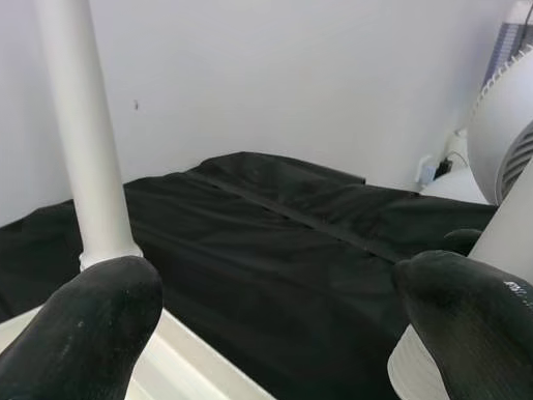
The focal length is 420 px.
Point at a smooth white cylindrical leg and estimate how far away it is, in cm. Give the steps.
Location: (66, 26)
Opposite edges: (60, 134), (111, 125)
Span in pixels = sqrt((111 - 60)^2 + (134 - 125)^2) = 52 px
Real span: about 3.9 cm
Distance = focal length * real span / span in pixels = 420 * 3.9 / 52 = 31.5 cm
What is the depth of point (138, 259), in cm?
9.3
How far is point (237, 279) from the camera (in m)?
0.388
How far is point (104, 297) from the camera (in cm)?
7.3
